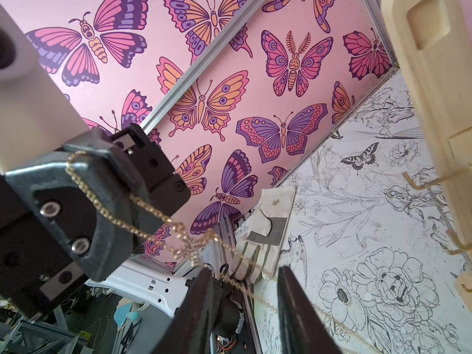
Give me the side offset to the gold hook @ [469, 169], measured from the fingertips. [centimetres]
Something like 14.0 cm to the right.
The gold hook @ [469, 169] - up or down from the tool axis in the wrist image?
It has to go up to point at the gold hook @ [469, 169].
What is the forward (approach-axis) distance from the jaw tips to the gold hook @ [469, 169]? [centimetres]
It's 5.7 cm.
